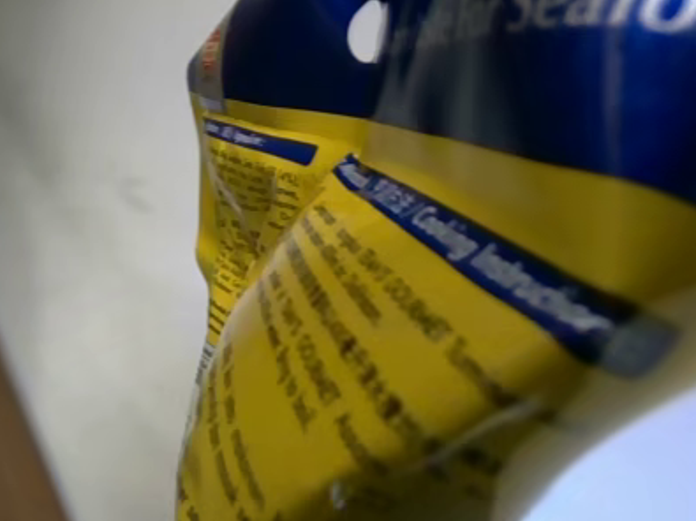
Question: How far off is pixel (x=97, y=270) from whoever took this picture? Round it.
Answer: approximately 37 cm

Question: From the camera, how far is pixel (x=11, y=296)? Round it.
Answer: approximately 43 cm

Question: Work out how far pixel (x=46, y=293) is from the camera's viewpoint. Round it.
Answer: approximately 40 cm

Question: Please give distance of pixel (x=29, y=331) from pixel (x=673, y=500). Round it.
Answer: approximately 40 cm

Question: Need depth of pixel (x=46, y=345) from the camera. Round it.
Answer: approximately 39 cm

